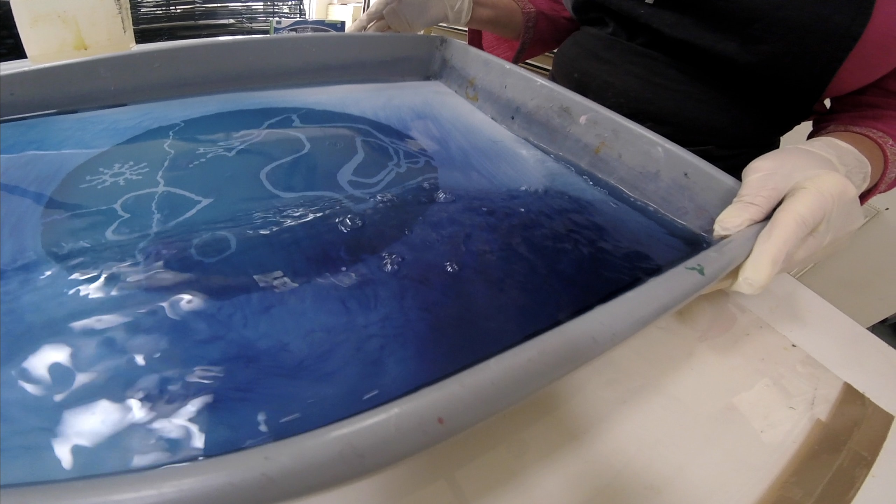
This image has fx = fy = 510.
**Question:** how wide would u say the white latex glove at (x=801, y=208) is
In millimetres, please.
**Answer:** approximately 93 mm

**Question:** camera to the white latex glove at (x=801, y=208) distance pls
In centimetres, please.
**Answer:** approximately 38.6 cm

